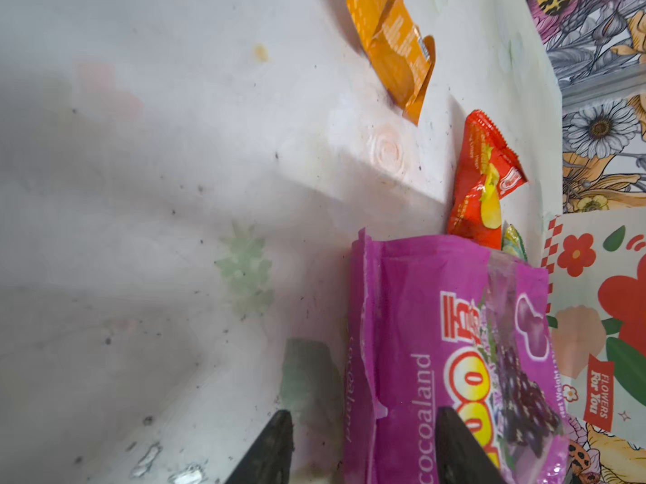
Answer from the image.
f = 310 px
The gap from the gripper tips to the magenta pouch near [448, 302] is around 52 millimetres.
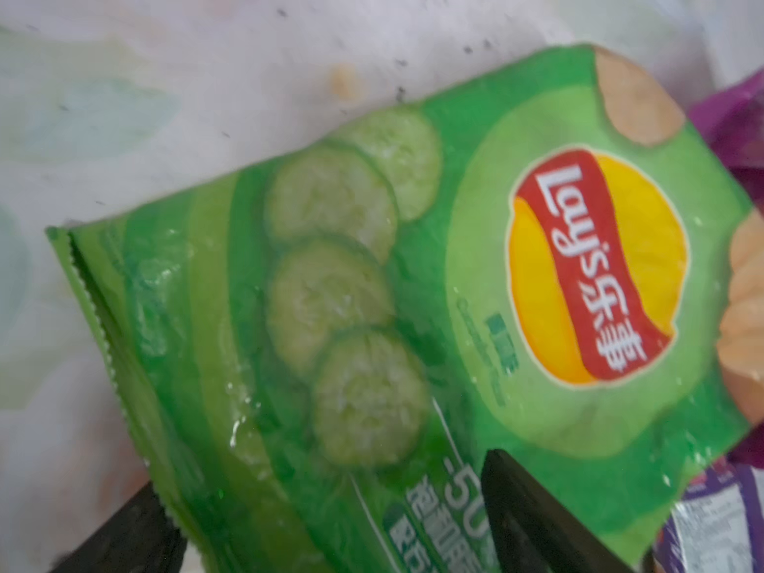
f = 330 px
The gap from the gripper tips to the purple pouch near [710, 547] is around 239 millimetres.
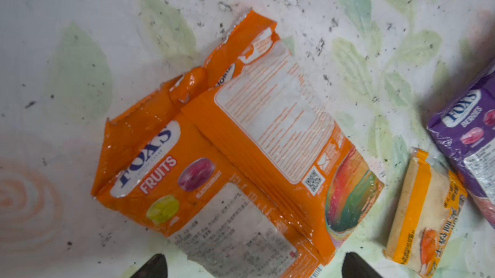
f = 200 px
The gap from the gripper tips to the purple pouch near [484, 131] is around 225 millimetres.
